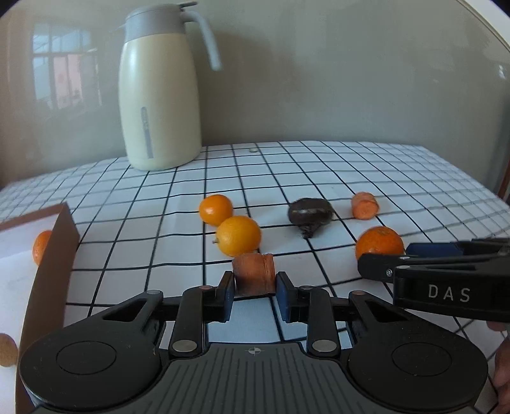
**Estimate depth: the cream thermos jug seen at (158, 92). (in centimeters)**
28.4 centimeters or so.

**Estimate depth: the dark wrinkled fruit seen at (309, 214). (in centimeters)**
20.9 centimeters or so.

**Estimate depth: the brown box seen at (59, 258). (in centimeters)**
15.4 centimeters or so.

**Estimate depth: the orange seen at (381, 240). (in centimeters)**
16.5 centimeters or so.

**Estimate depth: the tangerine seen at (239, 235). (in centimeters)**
18.4 centimeters or so.

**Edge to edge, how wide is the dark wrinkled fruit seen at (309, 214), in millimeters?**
36 millimeters wide.

